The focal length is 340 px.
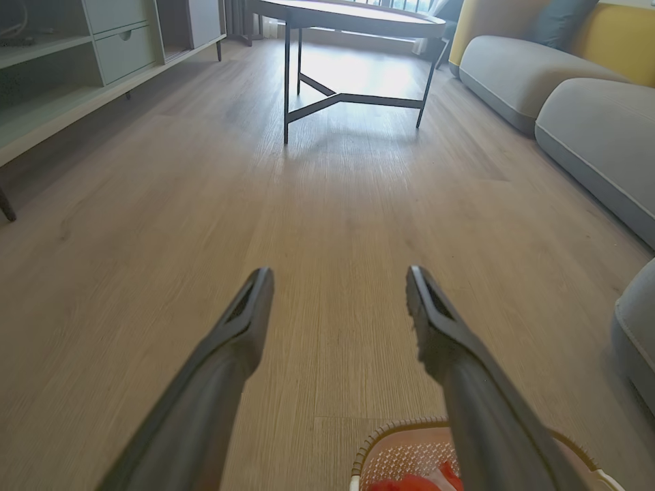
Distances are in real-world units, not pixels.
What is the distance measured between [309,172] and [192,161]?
396 mm

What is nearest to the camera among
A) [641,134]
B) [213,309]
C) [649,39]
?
[213,309]

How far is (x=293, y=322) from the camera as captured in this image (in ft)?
2.220

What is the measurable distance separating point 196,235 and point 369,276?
44.3cm

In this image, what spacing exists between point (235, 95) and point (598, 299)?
1.715 metres

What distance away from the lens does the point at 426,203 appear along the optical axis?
1.050 meters

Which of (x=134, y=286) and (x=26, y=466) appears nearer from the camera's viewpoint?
(x=26, y=466)

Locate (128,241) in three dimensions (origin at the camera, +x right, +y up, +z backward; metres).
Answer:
(-0.476, 0.010, -0.826)

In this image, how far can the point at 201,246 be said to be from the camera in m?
0.831

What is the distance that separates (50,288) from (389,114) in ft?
4.960

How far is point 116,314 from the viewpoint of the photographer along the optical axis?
0.670m

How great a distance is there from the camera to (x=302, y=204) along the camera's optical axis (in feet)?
3.263

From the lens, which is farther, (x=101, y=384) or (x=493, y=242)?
(x=493, y=242)

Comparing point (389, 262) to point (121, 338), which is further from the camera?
point (389, 262)

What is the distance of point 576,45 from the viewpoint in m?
1.838

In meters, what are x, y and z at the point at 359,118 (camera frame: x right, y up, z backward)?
(0.155, 0.615, -1.592)

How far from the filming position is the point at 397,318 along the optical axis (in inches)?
27.36

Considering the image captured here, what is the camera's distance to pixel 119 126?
51.52 inches

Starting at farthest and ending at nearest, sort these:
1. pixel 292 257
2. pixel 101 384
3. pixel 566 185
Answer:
pixel 566 185 > pixel 292 257 > pixel 101 384

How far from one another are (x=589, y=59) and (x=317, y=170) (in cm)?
181.4

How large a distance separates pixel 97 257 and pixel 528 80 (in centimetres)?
183.3

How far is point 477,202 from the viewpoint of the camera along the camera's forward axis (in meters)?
1.081

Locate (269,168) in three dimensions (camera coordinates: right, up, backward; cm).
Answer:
(-19.9, 26.5, -114.9)
